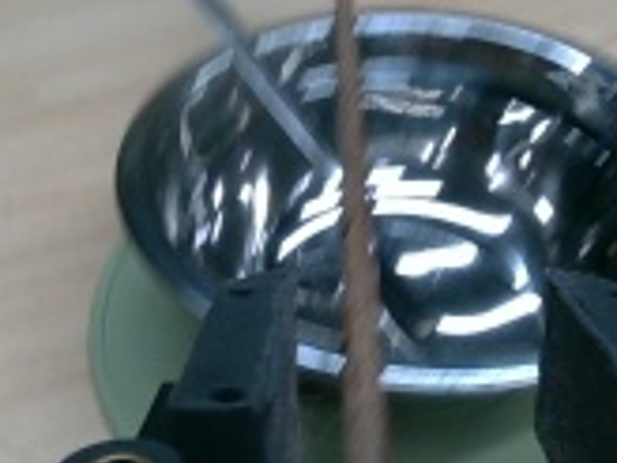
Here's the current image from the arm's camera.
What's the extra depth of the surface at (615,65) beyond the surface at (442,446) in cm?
3.1 centimetres
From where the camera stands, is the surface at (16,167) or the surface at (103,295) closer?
the surface at (103,295)
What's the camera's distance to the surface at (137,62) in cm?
31.4 centimetres
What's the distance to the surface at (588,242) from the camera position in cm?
20.3 centimetres
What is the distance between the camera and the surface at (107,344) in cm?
20.4 centimetres
